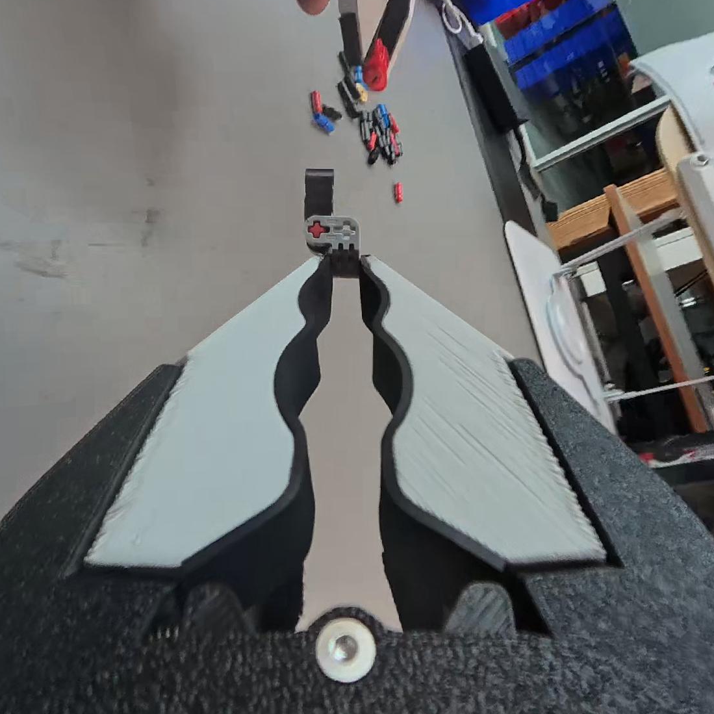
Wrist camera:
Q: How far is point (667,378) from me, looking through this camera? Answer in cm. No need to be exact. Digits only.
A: 169
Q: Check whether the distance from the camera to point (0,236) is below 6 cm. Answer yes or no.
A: No.
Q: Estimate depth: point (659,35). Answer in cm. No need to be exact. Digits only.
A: 367
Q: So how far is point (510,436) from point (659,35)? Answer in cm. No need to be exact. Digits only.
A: 484
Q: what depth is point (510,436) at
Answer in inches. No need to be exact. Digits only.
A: 3
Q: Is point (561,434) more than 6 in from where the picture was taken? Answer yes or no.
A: No.
